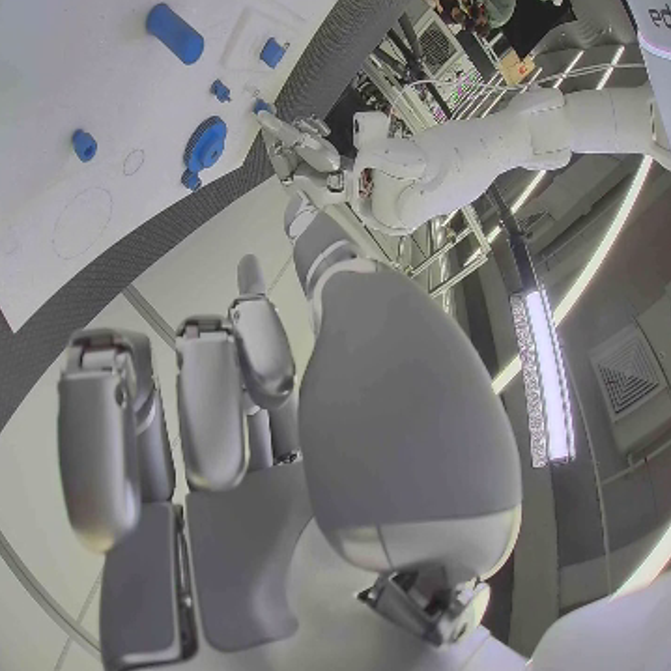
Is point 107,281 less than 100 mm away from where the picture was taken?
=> no
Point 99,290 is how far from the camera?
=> about 232 mm
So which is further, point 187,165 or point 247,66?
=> point 187,165
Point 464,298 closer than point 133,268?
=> no
